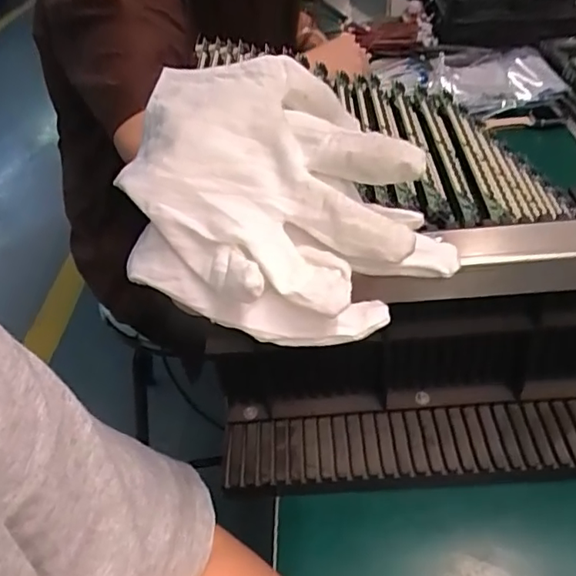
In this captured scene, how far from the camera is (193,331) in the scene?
0.727 meters

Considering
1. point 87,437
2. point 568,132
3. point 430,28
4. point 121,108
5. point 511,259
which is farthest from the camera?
point 430,28

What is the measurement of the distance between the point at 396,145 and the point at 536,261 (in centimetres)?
9.0

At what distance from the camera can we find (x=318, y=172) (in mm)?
262

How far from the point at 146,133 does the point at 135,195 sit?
6.0 cm

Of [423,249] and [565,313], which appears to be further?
[565,313]

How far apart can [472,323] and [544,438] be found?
9.5 cm

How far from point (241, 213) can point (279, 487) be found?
0.618 feet

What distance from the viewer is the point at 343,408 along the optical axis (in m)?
0.375

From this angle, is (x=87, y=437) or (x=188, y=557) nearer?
(x=87, y=437)

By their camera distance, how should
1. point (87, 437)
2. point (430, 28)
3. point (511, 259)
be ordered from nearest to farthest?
point (87, 437) → point (511, 259) → point (430, 28)

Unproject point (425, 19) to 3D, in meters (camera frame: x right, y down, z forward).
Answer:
(0.236, -0.460, 0.957)

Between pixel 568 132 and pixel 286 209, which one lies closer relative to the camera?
pixel 286 209

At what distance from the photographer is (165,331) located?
0.776 m

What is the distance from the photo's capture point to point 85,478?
0.234 metres

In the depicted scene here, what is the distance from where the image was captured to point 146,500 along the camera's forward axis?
0.263 metres

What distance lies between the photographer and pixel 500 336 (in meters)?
0.333

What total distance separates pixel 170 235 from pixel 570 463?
273mm

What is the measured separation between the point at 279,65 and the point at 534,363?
0.244 metres

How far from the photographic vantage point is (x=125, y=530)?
0.785 ft

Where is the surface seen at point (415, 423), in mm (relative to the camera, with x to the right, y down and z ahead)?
(84, 89, 368)

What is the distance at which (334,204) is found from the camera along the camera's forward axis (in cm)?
24.9

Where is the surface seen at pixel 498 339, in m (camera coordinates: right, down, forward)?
(0.127, 0.031, 0.336)
